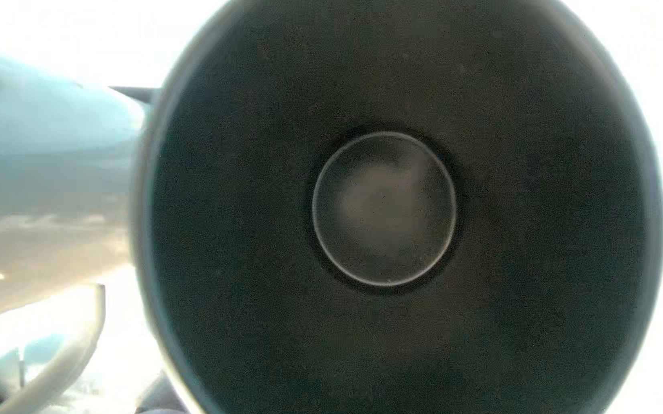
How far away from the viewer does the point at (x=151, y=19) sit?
about 0.155m

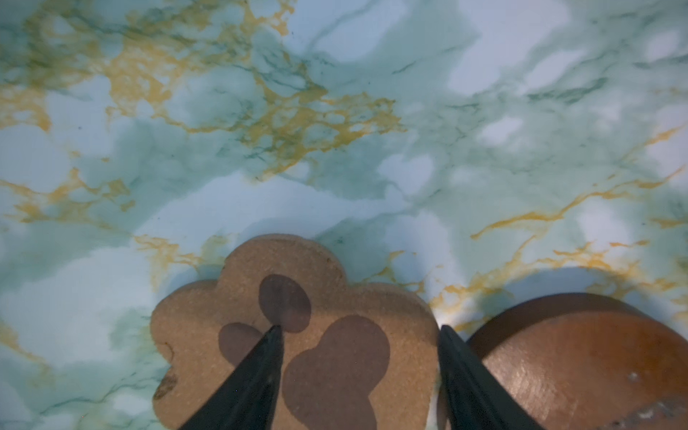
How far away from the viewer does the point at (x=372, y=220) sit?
about 0.098m

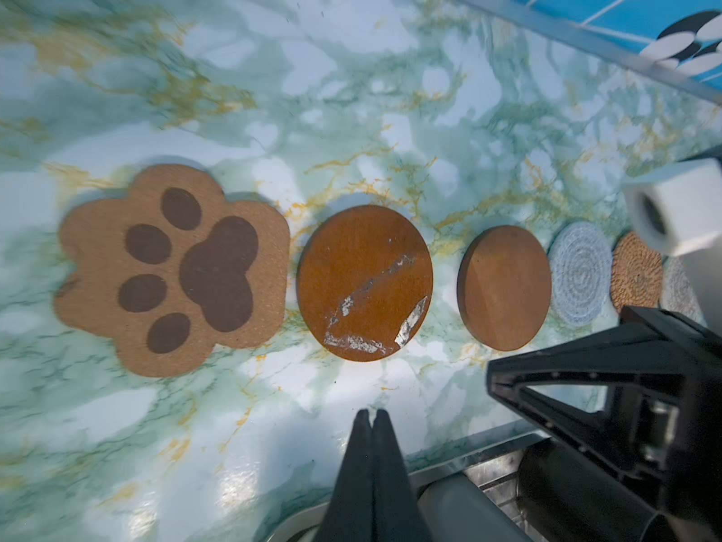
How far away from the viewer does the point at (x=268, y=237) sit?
about 0.204m

